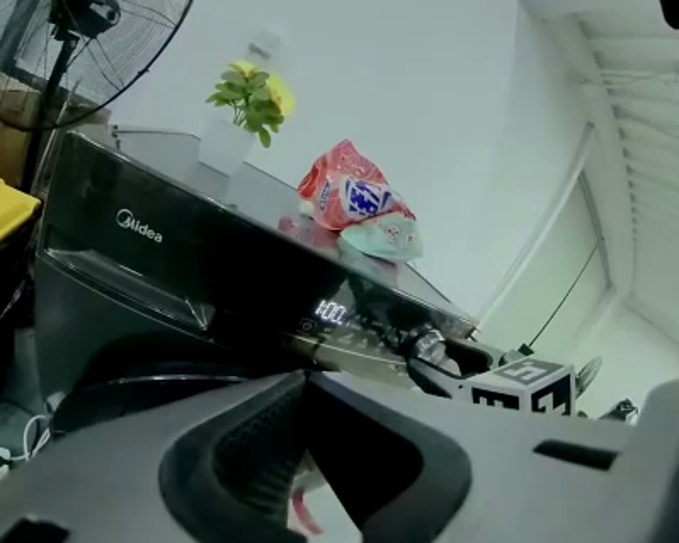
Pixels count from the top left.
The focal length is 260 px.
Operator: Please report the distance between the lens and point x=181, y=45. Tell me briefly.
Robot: 22.7 inches, roughly.
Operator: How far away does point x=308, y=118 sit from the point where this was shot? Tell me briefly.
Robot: About 33.6 inches.
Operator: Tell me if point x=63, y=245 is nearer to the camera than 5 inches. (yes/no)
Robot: No.
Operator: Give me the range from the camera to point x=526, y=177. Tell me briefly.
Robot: 54.3 inches from the camera.
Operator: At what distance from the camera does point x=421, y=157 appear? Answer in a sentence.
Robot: It's roughly 42.5 inches from the lens.
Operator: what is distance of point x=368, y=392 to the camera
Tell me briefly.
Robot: 3.5 inches.
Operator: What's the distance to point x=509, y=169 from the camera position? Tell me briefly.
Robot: Roughly 50.9 inches.
